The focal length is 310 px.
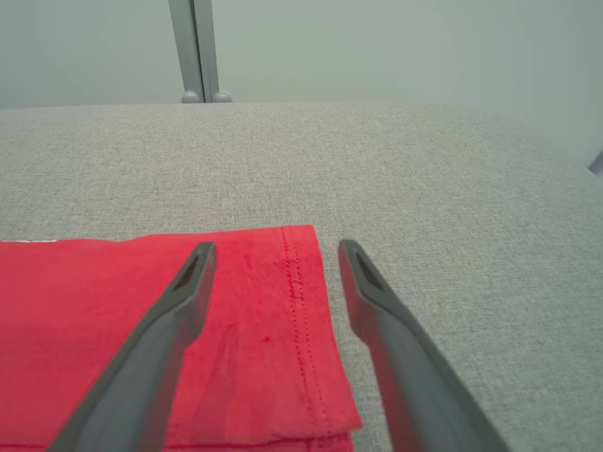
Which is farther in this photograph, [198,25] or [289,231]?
[198,25]

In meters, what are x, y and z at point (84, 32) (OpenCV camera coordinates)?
(-0.398, -0.359, 0.516)

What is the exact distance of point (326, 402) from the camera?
0.379 feet

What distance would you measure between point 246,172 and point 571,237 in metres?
0.24

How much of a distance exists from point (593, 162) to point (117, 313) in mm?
1092

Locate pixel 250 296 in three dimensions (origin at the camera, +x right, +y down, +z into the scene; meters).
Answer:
(-0.024, 0.033, 0.142)

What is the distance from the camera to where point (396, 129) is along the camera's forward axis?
1.040ft

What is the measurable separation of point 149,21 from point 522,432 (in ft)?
2.31

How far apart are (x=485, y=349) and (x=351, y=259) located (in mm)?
115

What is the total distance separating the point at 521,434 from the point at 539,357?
43 mm

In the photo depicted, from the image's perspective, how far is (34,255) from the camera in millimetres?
146

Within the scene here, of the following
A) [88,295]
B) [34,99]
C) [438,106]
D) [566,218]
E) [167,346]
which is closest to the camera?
[167,346]

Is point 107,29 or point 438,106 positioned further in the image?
point 107,29

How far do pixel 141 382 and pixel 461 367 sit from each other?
15.2 cm

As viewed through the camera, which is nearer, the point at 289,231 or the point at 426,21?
the point at 289,231

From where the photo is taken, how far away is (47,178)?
207 millimetres

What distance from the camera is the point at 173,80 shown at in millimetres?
601

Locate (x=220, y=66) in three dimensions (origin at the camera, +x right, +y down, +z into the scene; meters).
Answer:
(-0.159, -0.317, 0.596)

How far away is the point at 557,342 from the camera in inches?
6.86

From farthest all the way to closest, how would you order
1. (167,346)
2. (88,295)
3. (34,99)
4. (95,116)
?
(34,99)
(95,116)
(88,295)
(167,346)

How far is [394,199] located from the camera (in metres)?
0.23

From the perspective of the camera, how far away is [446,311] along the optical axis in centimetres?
17.7

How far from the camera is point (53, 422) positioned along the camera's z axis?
0.10 metres
